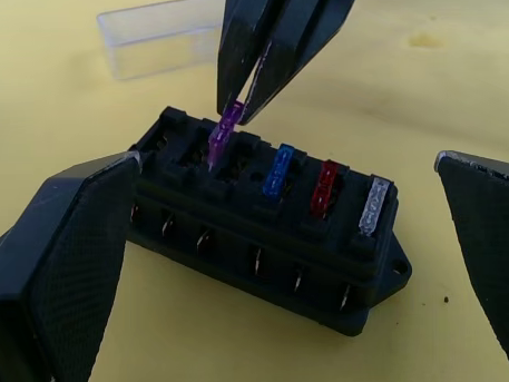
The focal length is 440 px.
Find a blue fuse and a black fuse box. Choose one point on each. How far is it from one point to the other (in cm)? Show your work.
Blue fuse: pixel (273, 185), depth: about 12.8 cm
Black fuse box: pixel (206, 218), depth: about 13.1 cm
Offset in the image plane: about 2.2 cm
Depth offset = 13.1 - 12.8 = 0.3 cm
Straight-line distance = sqrt(offset in the image plane^2 + depth offset^2) = sqrt(2.2^2 + 0.3^2) = 2.2 cm
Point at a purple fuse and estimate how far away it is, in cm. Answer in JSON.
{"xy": [221, 133], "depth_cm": 13.3}
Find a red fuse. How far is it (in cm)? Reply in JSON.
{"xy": [325, 185], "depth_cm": 12.9}
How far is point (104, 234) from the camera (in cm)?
7.9
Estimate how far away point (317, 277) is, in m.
0.126
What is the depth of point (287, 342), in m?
0.130
